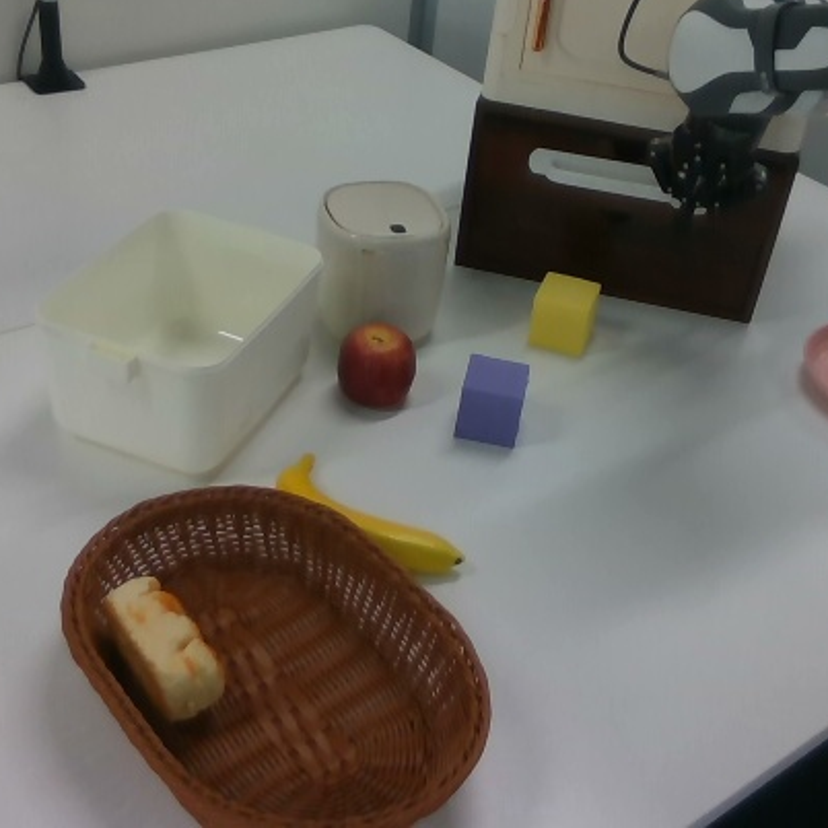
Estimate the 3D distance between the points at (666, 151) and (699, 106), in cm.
23.0
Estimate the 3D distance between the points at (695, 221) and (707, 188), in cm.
5.5
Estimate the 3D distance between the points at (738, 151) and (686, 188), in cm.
8.6
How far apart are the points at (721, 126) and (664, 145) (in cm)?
8.3
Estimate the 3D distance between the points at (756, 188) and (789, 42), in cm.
35.6
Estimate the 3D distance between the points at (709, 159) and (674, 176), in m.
0.051
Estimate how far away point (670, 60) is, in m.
1.043
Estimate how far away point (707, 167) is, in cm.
125.5
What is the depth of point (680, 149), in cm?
125.0
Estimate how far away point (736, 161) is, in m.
1.240
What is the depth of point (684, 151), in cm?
125.0
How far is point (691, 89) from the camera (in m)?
1.026
